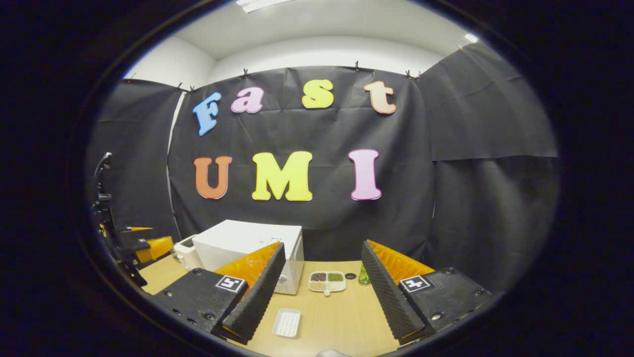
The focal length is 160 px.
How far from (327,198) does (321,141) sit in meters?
0.361

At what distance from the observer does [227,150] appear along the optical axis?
869 millimetres

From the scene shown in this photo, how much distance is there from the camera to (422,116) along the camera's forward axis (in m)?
0.779

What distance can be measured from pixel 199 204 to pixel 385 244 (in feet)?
4.159

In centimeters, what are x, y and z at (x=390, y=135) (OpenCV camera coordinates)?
(40.8, -30.8, 81.2)

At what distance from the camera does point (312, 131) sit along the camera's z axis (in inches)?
34.38

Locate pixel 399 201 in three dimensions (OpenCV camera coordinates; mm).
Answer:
(461, 124, 822)

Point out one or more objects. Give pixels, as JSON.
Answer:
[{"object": "small white tray", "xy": [287, 323]}]

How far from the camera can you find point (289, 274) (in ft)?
1.386

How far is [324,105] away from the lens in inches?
33.52

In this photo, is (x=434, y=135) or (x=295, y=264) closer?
(x=295, y=264)

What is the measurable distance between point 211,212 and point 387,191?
112.5 cm

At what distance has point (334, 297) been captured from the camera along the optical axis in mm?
440

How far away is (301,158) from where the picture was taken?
0.883 m

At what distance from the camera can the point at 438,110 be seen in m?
0.650

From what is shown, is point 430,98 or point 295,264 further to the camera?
point 430,98

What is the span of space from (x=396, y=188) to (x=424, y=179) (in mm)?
195

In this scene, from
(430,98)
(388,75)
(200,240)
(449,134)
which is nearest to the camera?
(200,240)
